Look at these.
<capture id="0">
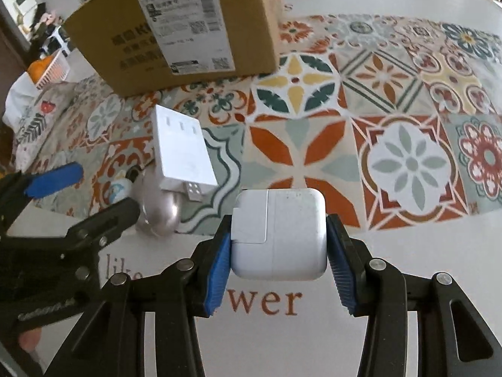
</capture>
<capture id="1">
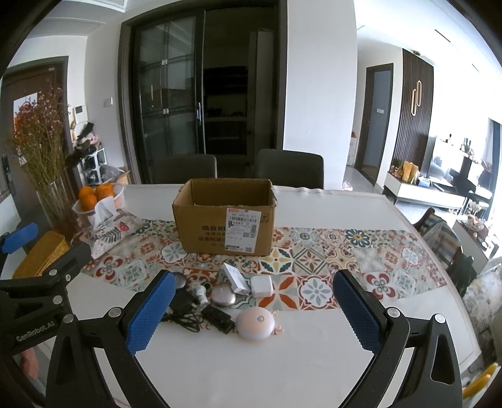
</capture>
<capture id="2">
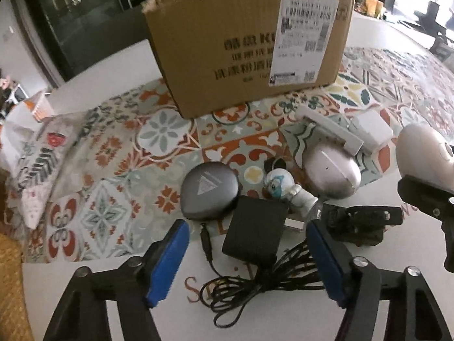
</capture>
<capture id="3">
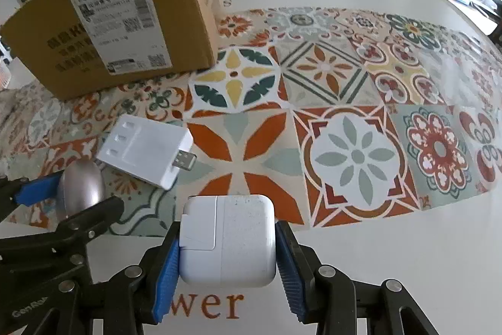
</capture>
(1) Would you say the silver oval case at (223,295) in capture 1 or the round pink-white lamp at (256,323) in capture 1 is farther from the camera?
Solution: The silver oval case
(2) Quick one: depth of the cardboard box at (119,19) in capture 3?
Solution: 16 cm
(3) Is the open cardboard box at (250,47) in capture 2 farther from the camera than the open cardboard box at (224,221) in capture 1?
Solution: No
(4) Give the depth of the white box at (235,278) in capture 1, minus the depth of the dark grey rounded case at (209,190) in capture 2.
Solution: 23 cm
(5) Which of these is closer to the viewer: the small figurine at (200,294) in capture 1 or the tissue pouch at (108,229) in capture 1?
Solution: The small figurine
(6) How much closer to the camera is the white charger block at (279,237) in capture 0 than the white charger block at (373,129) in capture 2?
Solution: 9 cm
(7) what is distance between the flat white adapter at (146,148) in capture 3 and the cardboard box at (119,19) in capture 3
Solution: 12 cm
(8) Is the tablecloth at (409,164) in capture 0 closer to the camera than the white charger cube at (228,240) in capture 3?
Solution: No
